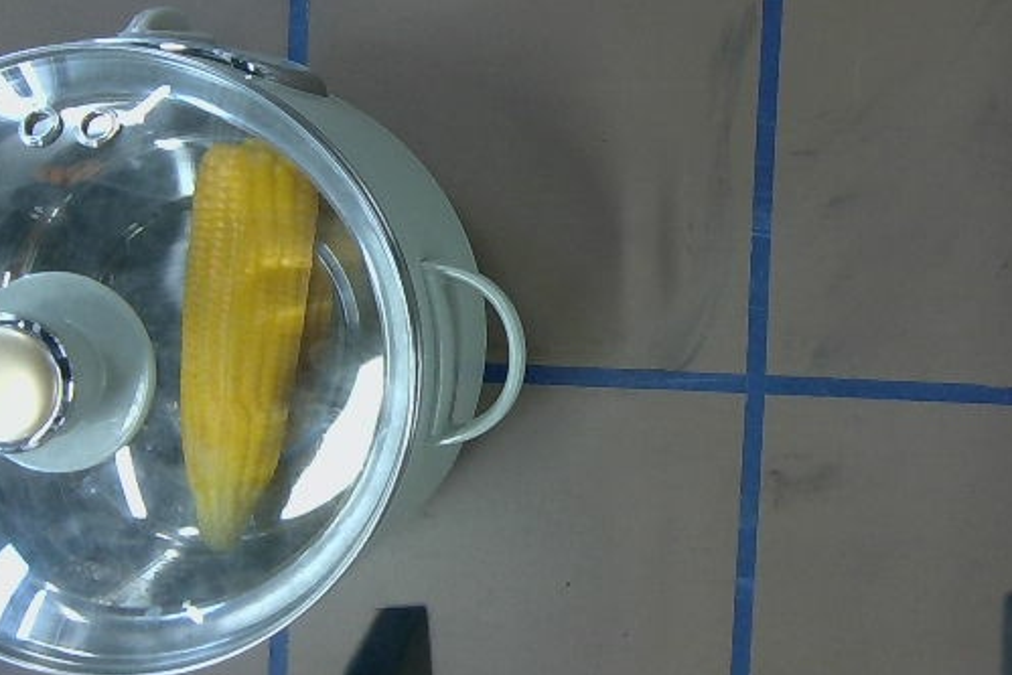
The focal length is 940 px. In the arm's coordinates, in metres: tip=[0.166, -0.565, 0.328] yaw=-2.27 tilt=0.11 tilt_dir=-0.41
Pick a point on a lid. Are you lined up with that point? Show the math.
Lid: at (106, 594)
Spot straight below the gripper: (685, 390)
Offset right in the image ≈ -0.244 m
Offset up in the image ≈ -0.070 m
Image right, in the arm's axes = (cos(yaw), sin(yaw)) = (cos(-2.27), sin(-2.27)) = (-0.644, -0.765)
Image up, in the arm's axes = (-sin(yaw), cos(yaw)) = (0.765, -0.644)
Move = offset right * image right + offset up * image up = -0.244 * (-0.644, -0.765) + (-0.070) * (0.765, -0.644) = (0.104, 0.232) m
New position = tip + move = (0.166, -0.565) + (0.104, 0.232) = (0.270, -0.333) m
Length of the move = sqrt(0.104^2 + 0.232^2) = 0.254 m
Lined up (within 0.02 m)? 0.254 >= 0.02, so no
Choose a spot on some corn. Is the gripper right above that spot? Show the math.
Corn: at (250, 353)
Spot straight below the gripper: (685, 390)
Offset right in the image ≈ -0.183 m
Offset up in the image ≈ 0.029 m
Image right, in the arm's axes = (cos(yaw), sin(yaw)) = (cos(-2.27), sin(-2.27)) = (-0.644, -0.765)
Image up, in the arm's axes = (-sin(yaw), cos(yaw)) = (0.765, -0.644)
Move = offset right * image right + offset up * image up = -0.183 * (-0.644, -0.765) + 0.029 * (0.765, -0.644) = (0.140, 0.121) m
New position = tip + move = (0.166, -0.565) + (0.140, 0.121) = (0.306, -0.444) m
Length of the move = sqrt(0.140^2 + 0.121^2) = 0.185 m
Lined up (within 0.02 m)? 0.185 >= 0.02, so no
